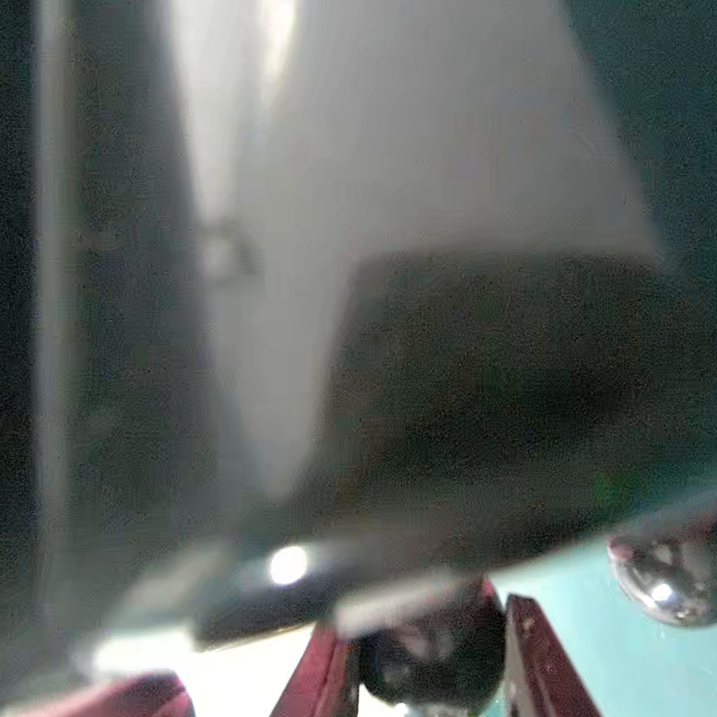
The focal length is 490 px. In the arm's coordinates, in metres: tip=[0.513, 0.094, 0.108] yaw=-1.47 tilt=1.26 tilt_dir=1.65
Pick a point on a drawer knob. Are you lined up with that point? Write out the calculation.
Drawer knob: at (433, 674)
Where the gripper would land if lowered straight down: (628, 571)
Gap right in the picture ~ 0.009 m, after correcting for the viewing angle (in raw pixels, the point is left of the landing spot)
Gap up in the picture ~ 0.002 m
Picture right, in the arm's axes = (cos(yaw), sin(yaw)) = (cos(-1.47), sin(-1.47)) = (0.101, -0.995)
Picture up, in the arm's axes = (-sin(yaw), cos(yaw)) = (0.995, 0.101)
Move = gap right * picture right + gap up * picture up = 0.009 * (0.101, -0.995) + 0.002 * (0.995, 0.101) = (0.003, -0.009) m
Goal = tip + move = (0.513, 0.094) + (0.003, -0.009) = (0.516, 0.085) m
Distance to move = sqrt(0.003**2 + (-0.009)**2) = 0.009 m
Lined up (within 0.02 m)? 0.009 < 0.02, so yes
